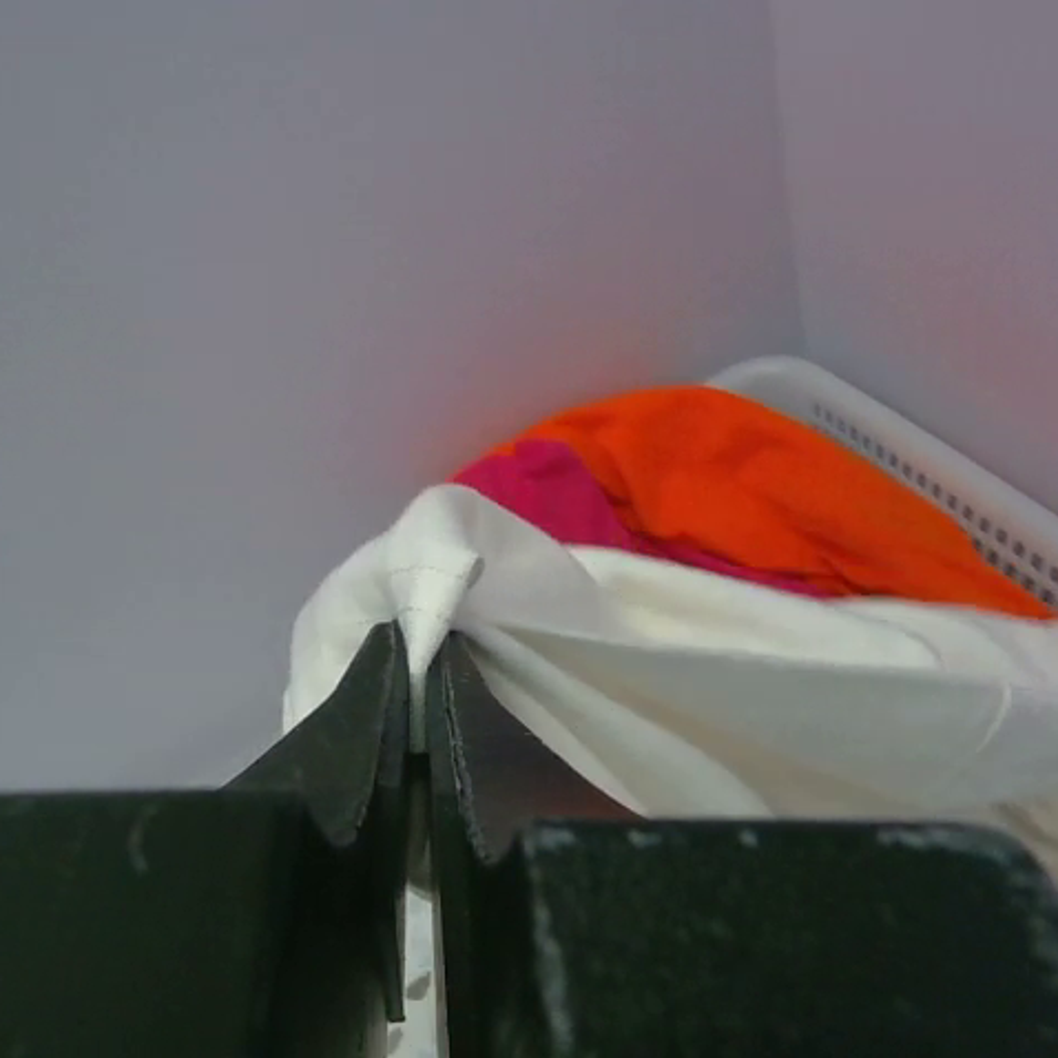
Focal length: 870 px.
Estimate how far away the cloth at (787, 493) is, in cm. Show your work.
Real span ~ 8.6 cm
Endpoints: (763, 572), (808, 428)
Span in the image = sqrt((808 - 763)**2 + (572 - 428)**2) = 151 px
Depth = focal length * real span / span in the image = 870 * 8.6 / 151 = 49.5 cm
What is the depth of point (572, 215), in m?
0.462
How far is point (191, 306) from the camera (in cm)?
42.4
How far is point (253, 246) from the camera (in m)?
0.417
